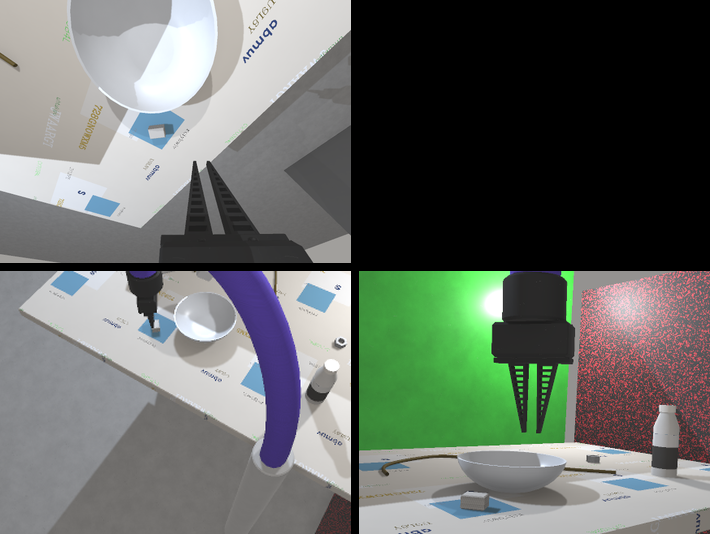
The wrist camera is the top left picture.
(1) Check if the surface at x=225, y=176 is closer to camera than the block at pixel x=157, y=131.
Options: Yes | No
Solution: No
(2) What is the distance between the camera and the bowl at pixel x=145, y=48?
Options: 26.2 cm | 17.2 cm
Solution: 17.2 cm
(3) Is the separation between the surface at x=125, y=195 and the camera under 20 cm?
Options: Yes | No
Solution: No
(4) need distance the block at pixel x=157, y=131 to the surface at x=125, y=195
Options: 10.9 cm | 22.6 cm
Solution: 22.6 cm
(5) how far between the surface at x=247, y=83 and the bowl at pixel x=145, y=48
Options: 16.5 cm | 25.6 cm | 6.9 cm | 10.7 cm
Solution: 16.5 cm
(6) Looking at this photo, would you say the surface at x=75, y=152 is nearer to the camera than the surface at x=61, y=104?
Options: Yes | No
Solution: No
